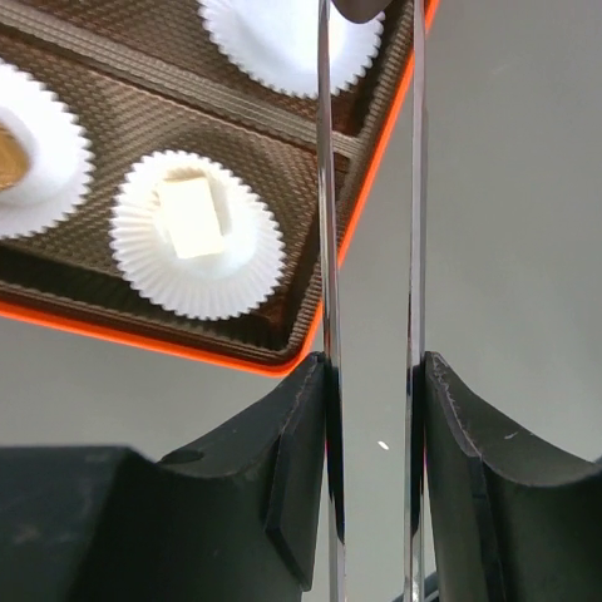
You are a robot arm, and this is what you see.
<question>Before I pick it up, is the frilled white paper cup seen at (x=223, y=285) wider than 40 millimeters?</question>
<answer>yes</answer>
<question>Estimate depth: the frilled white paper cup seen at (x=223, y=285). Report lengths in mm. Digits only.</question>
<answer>227</answer>
